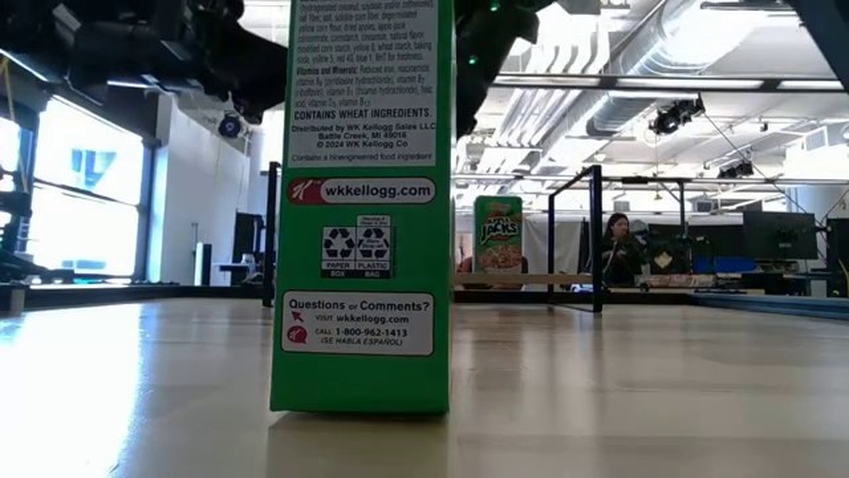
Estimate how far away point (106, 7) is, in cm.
40.1
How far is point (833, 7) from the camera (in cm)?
38.7
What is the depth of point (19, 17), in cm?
36.5
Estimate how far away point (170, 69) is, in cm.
39.1
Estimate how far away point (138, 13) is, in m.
0.409
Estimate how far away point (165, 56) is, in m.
0.385
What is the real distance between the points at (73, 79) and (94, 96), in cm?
2.2
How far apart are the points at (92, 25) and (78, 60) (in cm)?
3.3
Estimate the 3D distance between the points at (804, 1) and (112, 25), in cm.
64.2
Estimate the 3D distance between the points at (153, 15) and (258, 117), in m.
0.161
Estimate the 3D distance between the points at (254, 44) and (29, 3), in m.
0.189
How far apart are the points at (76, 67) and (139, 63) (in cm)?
6.0
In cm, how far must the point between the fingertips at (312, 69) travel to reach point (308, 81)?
2.2
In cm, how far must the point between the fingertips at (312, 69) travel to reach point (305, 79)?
2.3
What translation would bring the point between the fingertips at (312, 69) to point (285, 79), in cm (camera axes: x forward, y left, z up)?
2.2, 3.2, -0.1
